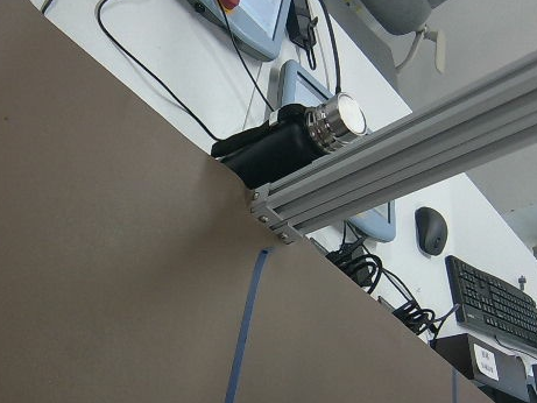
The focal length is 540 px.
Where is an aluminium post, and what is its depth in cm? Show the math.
Position in the image: (397, 154)
Opposite edges: (403, 118), (435, 183)
Size in pixels = sqrt((435 - 403)**2 + (183 - 118)**2) = 72 px
Physical size ~ 6.4 cm
Depth = focal length * physical size / size in pixels = 540 * 6.4 / 72 = 48.0 cm
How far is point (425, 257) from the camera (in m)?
1.080
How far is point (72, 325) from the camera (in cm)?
39.9
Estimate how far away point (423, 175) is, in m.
0.470
